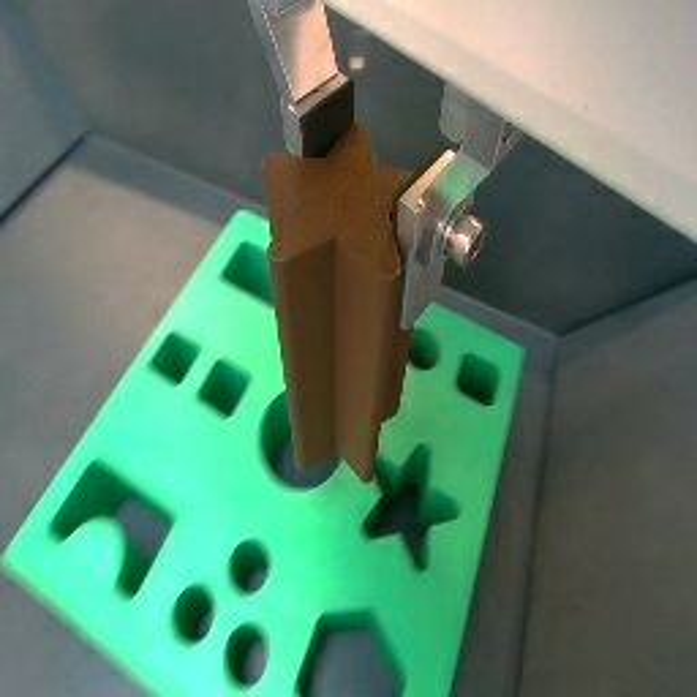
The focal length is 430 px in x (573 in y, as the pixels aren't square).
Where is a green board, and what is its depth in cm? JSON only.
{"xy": [172, 537], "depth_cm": 22.9}
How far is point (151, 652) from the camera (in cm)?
20.5
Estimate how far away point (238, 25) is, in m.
0.324
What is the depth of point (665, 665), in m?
0.198
